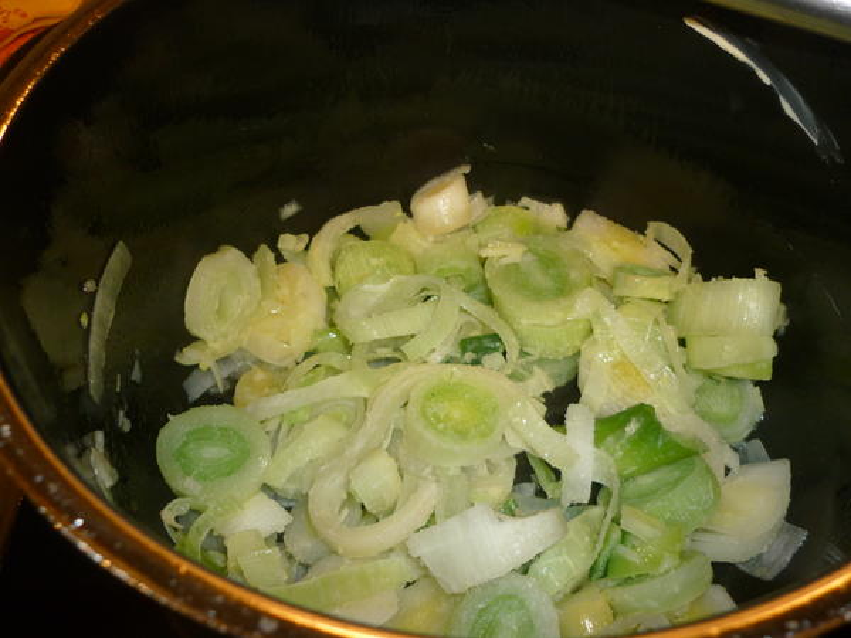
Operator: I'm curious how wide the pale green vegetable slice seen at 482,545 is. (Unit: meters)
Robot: 0.018 m
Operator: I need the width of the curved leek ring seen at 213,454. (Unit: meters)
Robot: 0.027 m
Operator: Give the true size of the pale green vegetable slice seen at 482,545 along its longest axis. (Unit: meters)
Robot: 0.036 m
